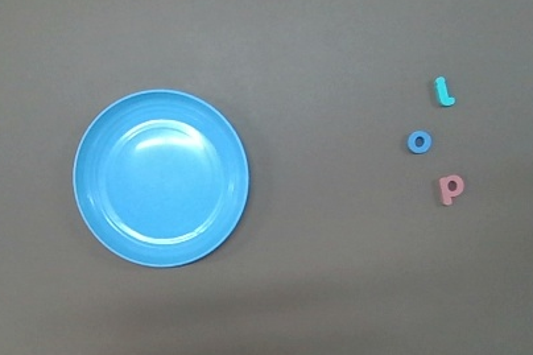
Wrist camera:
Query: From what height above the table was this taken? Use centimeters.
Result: ~59.0 cm.
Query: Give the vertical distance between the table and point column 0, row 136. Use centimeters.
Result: ~0.0 cm.
